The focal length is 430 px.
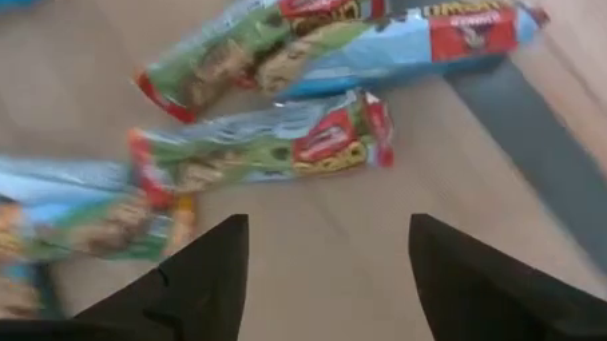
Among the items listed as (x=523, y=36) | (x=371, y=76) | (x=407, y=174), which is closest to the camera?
(x=523, y=36)

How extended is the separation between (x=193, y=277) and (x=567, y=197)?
17.6 cm

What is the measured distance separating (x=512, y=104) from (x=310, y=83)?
8.9 centimetres

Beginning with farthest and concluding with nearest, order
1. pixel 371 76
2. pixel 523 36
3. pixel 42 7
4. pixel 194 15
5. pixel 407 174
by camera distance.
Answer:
pixel 42 7
pixel 194 15
pixel 407 174
pixel 371 76
pixel 523 36

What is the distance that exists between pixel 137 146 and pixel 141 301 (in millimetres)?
167

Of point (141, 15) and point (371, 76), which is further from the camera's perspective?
point (141, 15)

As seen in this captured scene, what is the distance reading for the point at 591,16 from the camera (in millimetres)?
183

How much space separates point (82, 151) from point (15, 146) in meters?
0.05

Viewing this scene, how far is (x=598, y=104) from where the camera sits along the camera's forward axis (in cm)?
18.4

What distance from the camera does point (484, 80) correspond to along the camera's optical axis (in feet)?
0.64

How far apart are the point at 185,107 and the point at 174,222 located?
5.9 centimetres

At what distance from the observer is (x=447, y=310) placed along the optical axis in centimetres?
8.8

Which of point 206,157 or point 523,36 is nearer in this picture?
point 523,36

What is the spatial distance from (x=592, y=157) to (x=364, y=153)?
3.76 inches

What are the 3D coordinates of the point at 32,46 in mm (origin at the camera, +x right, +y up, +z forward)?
(-165, 76, 255)

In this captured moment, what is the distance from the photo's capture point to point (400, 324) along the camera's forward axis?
8.24 inches

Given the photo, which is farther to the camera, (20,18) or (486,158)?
(20,18)

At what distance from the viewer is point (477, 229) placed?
0.651 ft

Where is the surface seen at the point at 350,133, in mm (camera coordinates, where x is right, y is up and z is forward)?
(20, 16, 189)

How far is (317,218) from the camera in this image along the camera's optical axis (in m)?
0.22

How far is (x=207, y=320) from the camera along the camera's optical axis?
72 millimetres

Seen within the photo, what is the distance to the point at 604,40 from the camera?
0.597 ft

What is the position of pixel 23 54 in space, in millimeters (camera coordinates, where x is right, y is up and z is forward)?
(-173, 72, 257)
